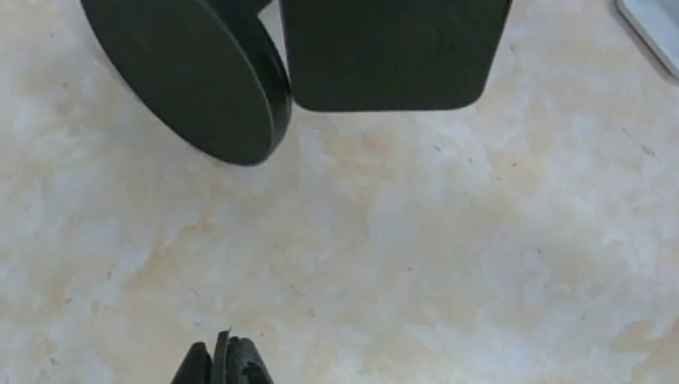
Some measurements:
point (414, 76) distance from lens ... 261 millimetres.
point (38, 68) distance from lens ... 345 millimetres.
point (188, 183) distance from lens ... 346 millimetres.
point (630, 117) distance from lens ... 430 millimetres.
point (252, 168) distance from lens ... 358 millimetres.
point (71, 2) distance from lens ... 362 millimetres.
